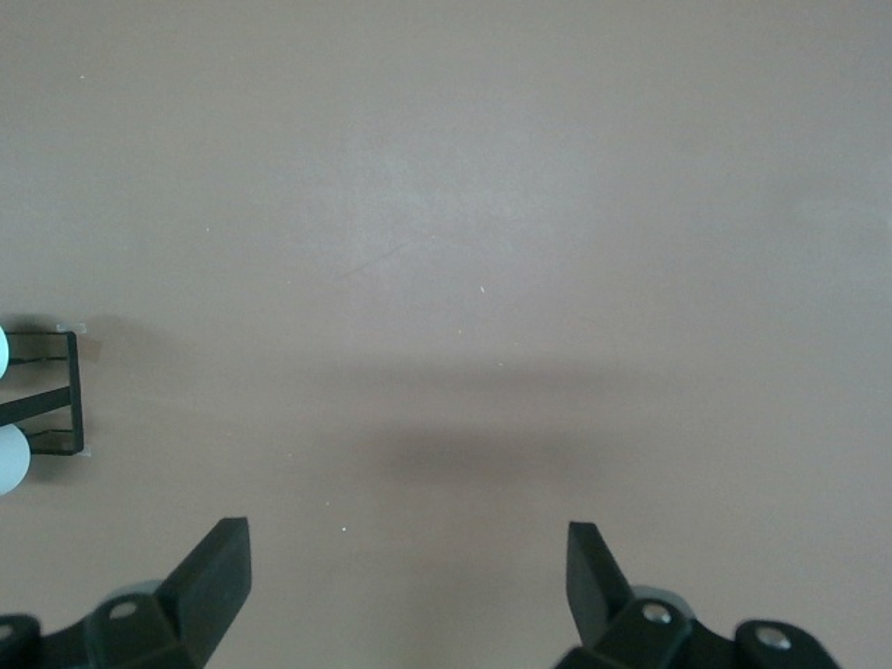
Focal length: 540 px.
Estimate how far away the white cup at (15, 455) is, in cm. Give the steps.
True span ≈ 5.6 cm
Endpoints: (15, 427), (15, 487)
Span in the image = 487 - 427 = 60 px
Depth = focal length × true span / span in the image = 540 × 5.6 / 60 = 50.4 cm
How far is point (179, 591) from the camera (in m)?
0.11
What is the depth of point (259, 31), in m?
0.53
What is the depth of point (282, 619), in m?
0.60
